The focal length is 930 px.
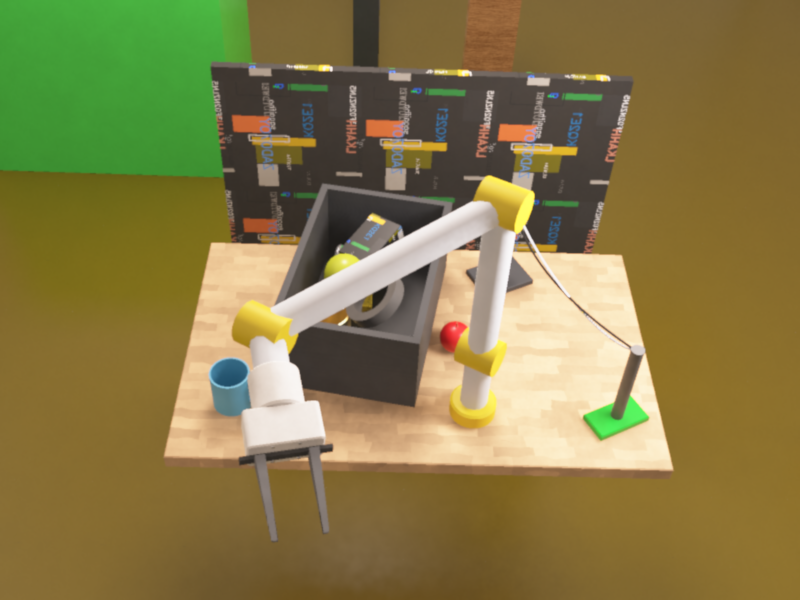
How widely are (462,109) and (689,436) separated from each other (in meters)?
1.18

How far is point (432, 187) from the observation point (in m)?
2.17

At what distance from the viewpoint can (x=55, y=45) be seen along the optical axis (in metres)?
2.95

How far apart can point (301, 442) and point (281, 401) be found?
0.195 feet

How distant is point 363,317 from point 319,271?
28.9cm

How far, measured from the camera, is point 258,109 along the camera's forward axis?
2.02m

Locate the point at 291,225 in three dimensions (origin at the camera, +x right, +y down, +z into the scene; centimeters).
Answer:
(-26.2, -18.0, 225.6)

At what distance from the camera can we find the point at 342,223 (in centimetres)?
189.2

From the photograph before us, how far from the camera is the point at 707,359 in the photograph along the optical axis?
2794mm

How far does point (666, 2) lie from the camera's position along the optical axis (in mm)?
4377

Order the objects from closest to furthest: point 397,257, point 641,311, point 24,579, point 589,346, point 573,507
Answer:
point 397,257 < point 589,346 < point 24,579 < point 573,507 < point 641,311

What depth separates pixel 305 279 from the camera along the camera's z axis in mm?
1763

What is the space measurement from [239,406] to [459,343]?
0.41 meters

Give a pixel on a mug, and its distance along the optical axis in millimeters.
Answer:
(229, 377), 1671 millimeters

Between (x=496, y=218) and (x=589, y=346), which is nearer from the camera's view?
(x=496, y=218)

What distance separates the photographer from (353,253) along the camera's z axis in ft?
5.79

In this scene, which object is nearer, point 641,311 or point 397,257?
point 397,257

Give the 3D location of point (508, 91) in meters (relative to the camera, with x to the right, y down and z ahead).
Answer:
(0.231, -0.444, 1.987)
